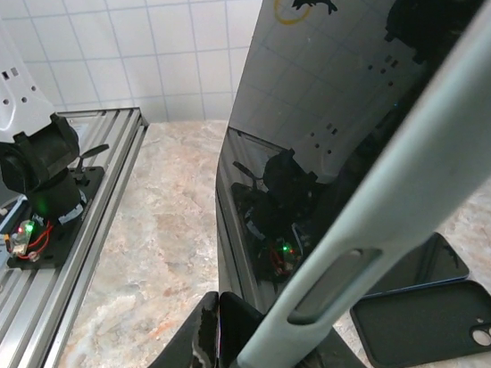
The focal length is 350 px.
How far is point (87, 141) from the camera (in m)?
0.655
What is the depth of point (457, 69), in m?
0.036
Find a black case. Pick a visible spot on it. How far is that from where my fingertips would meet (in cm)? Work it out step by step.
Where the fingertips would meet: at (255, 308), depth: about 9.5 cm
Black case: at (424, 325), depth: about 35.0 cm
Ahead = object depth - fingertip depth = 35.0 - 9.5 = 25.5 cm
Right of the fingertips: about 17.6 cm
Down from the fingertips: about 11.1 cm
Straight-line distance = sqrt(ahead^2 + right^2 + down^2) = sqrt(25.5^2 + 17.6^2 + 11.1^2) = 32.9 cm
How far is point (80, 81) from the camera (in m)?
0.706
